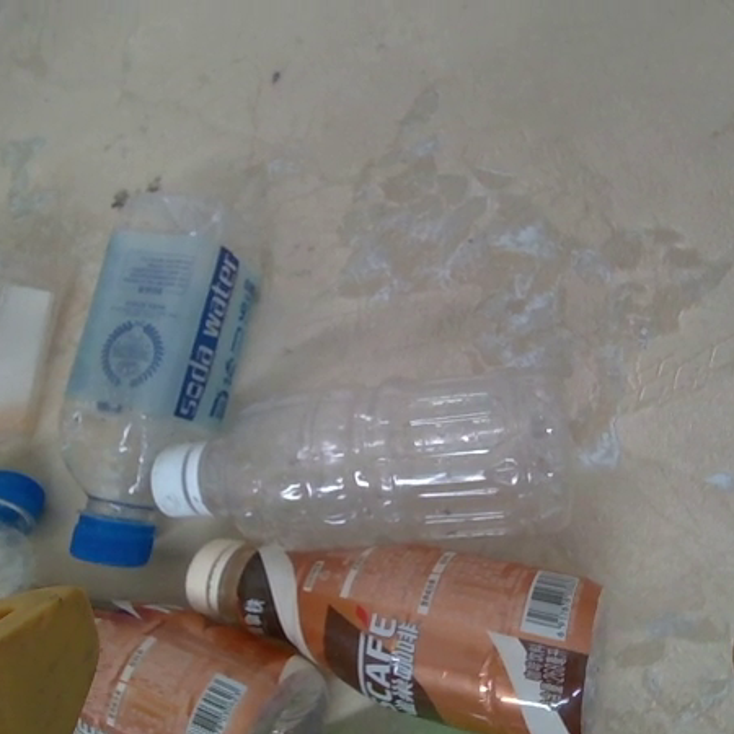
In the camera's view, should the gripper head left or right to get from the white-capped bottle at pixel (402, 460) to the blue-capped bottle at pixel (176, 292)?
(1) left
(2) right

(1)

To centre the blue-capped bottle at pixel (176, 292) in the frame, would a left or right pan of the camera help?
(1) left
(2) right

(1)

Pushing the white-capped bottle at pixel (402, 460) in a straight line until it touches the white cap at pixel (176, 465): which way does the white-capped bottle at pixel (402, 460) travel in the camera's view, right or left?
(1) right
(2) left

(2)

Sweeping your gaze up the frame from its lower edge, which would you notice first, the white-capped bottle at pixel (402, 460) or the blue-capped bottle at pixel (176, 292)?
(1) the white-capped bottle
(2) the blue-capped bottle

(1)

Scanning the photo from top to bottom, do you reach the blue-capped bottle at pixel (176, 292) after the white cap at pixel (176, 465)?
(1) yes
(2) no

(2)

